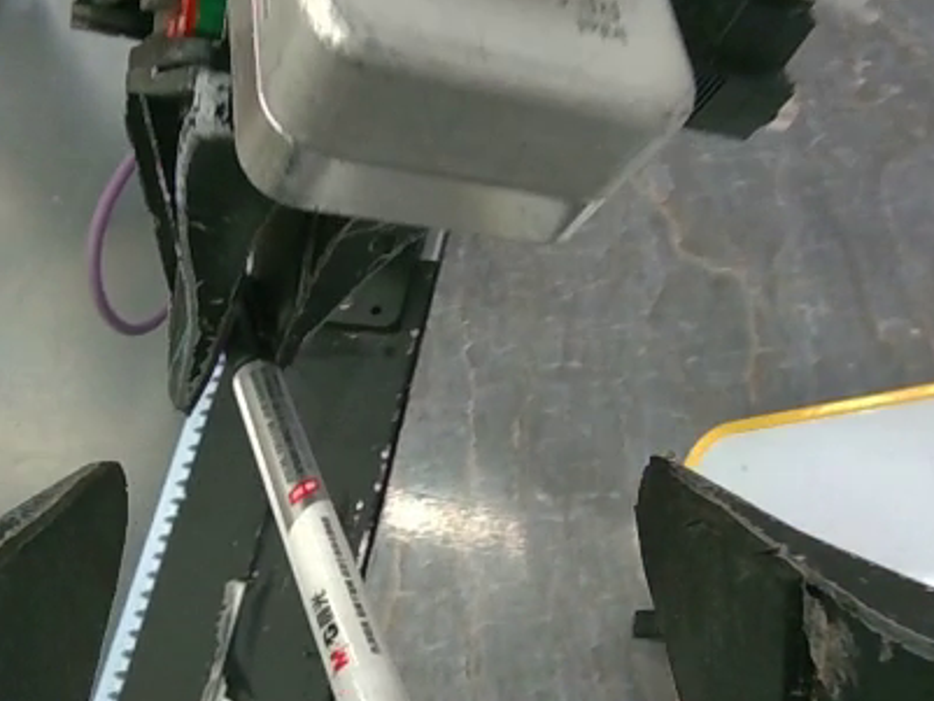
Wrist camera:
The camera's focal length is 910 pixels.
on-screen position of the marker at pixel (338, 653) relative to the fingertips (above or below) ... Below.
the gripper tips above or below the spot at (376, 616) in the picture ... Above.
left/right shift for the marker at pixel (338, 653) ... Left: 0.3 inches.
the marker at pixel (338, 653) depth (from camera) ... 5.8 inches.
